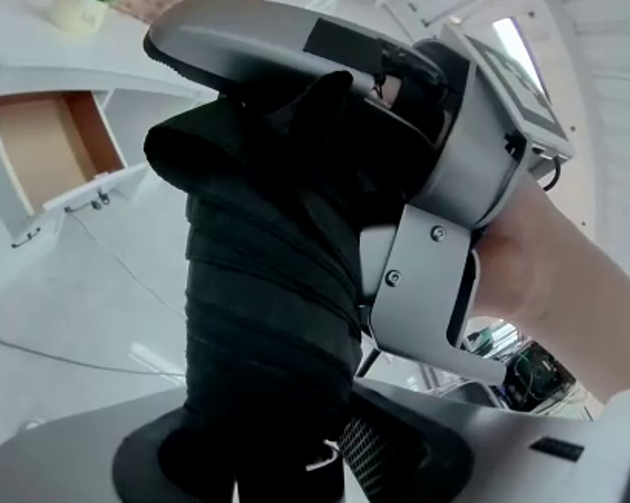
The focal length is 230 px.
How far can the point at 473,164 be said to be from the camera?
7.1 centimetres

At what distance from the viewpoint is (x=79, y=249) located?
67.0 centimetres

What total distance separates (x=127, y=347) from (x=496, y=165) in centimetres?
101.8

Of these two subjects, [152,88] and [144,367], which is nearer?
[152,88]

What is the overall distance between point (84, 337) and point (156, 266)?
0.482 m

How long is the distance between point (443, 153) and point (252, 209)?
0.211 ft

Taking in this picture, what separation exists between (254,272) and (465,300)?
0.282ft

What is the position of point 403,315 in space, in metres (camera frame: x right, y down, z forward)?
(0.032, 0.023, 0.081)

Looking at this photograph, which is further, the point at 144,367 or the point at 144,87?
the point at 144,367

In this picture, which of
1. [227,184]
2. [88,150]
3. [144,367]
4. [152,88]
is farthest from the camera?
[144,367]

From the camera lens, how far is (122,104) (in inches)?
29.48

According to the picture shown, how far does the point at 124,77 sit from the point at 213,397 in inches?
28.20

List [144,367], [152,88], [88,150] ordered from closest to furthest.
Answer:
[88,150] < [152,88] < [144,367]

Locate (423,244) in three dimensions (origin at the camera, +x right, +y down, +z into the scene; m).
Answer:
(0.040, -0.003, 0.083)

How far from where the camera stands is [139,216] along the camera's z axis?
3.355ft

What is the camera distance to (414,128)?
0.073m

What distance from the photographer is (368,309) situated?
83 mm

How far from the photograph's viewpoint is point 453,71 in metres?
0.072

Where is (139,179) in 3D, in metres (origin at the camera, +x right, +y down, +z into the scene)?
(-0.869, -0.377, 0.966)

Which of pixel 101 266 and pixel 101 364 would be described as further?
pixel 101 266

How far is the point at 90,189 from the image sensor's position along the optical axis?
0.313 metres

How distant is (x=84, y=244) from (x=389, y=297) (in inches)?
45.25

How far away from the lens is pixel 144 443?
0.044 meters
